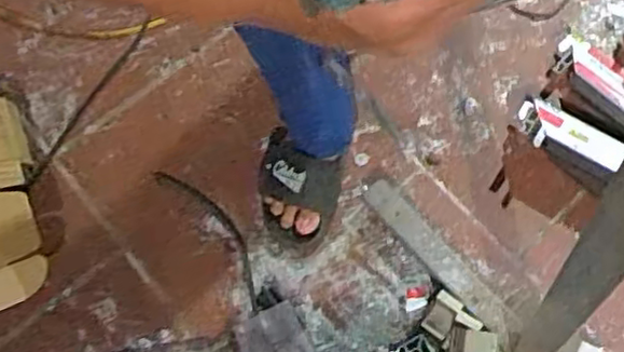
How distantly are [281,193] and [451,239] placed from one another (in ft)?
0.81

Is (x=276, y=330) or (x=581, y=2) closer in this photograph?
(x=276, y=330)

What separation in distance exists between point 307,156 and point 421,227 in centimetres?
19.0

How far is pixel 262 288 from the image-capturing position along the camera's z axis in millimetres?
1049

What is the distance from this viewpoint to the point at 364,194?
3.545ft

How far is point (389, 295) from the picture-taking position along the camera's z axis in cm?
103.5

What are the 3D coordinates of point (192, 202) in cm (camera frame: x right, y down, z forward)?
(-16.9, 3.7, 111.1)

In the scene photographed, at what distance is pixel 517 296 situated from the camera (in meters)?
0.99

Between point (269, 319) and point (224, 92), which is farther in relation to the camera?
point (224, 92)

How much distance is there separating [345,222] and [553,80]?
1.281 feet

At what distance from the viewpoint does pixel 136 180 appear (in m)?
1.14

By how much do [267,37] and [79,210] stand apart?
42.4 centimetres

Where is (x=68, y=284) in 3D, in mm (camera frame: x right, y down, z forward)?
(-326, 145, 1081)

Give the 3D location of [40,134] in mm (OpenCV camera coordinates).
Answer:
(-407, -65, 1203)

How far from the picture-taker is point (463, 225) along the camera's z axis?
1.05 meters

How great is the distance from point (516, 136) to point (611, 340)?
0.32 meters

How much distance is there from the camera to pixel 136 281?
1092 mm

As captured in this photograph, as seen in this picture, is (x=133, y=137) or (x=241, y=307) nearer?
(x=241, y=307)

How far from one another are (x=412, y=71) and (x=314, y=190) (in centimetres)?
27.2

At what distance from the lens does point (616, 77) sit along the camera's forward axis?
105.8cm

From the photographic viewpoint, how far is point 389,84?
1164 millimetres
